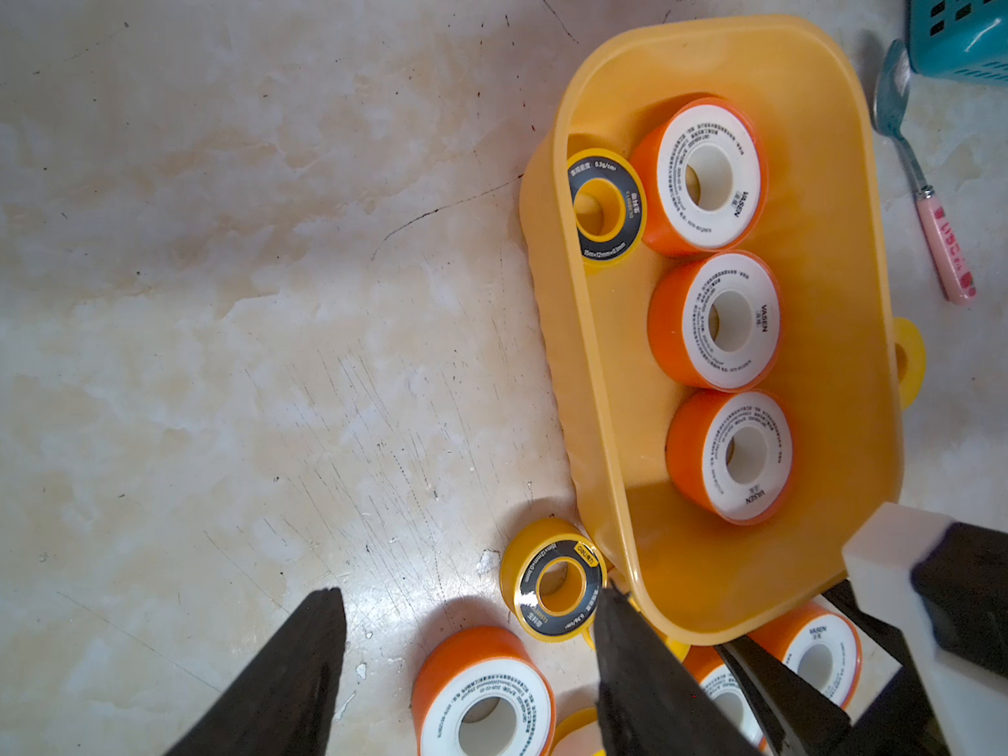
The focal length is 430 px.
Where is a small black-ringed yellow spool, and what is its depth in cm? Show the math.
Position in the image: (551, 547)
Edges: (516, 616), (590, 543)
Size in the image = sqrt((590 - 516)^2 + (616 - 543)^2) = 104 px
True size ≈ 5.1 cm
Distance = focal length * true size / size in the image = 430 * 5.1 / 104 = 21.1 cm
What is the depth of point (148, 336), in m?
0.181
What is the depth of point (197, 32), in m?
0.179
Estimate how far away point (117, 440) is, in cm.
18.0
